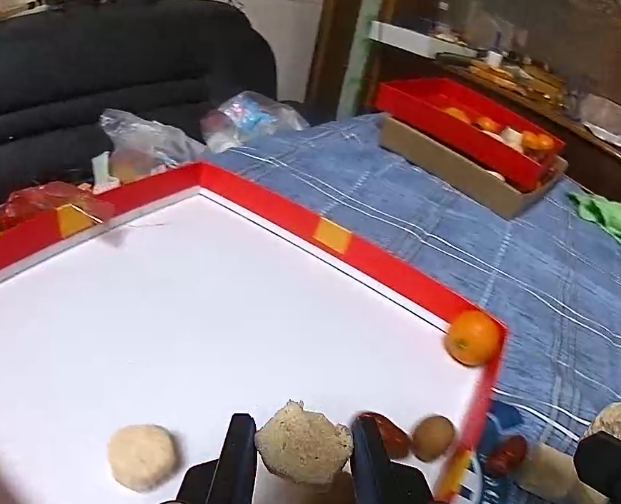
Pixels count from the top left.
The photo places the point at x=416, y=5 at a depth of 116.1 cm.
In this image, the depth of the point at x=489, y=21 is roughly 105.1 cm.
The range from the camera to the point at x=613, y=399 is 25.8 cm.
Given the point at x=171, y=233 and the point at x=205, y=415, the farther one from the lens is the point at x=171, y=233.
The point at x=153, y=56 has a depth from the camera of 104.7 cm.
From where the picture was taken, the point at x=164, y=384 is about 18.9 cm away.
